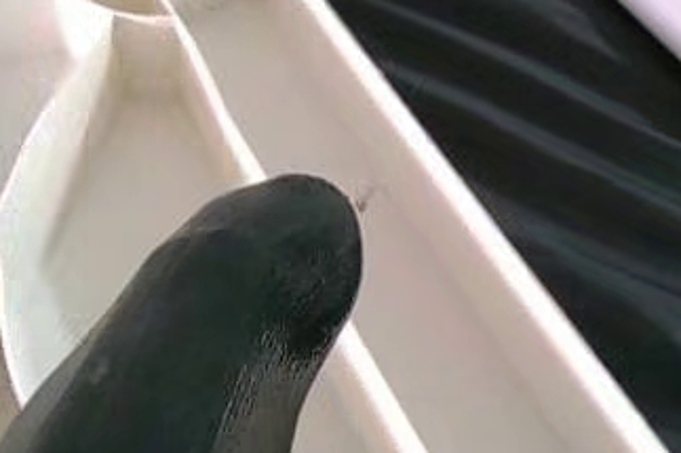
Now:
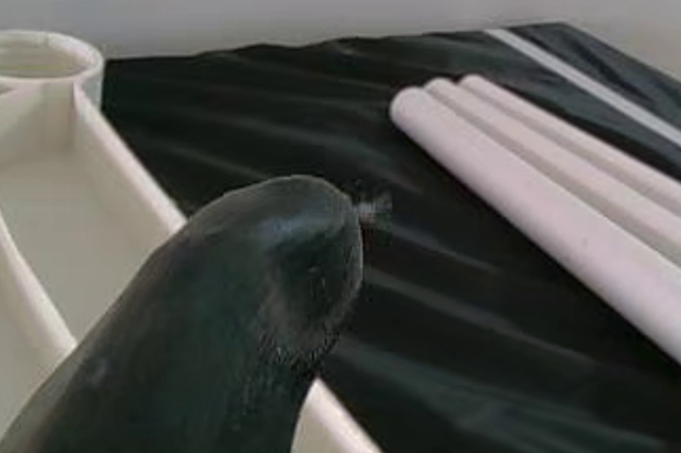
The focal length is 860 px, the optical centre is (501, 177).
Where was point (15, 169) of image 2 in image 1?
[218, 18]
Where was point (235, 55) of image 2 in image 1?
out of view
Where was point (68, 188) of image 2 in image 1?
[266, 41]
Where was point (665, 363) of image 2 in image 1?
out of view
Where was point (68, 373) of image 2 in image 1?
on the gripper
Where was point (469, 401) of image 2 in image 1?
out of view
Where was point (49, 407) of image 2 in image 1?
on the gripper
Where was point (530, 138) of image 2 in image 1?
out of view
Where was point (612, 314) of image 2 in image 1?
out of view
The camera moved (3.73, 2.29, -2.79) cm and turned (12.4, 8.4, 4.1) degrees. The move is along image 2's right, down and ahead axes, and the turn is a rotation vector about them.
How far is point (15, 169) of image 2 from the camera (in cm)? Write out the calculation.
Match in image 1: (218, 18)
Lens distortion: small
Without the rotation = (218, 18) rotated by (-12.4, -8.4, -4.1) degrees = (70, 228)
Parallax in y = 228 - 169 = 59 px
Pixels from centre = 228 - 177 = 51 px
Depth = (focal length × move down - pixels from centre × move ahead) / parallax = (860 × 2.29 - 51 × (-2.79)) / 59 = (1969.4 - (-142.29)) / 59 = 2111.69 / 59 = 35.8 cm
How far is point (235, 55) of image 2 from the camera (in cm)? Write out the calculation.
Match in image 1: out of view, so can't triangulate
Depth by eye ≈ 52.8 cm
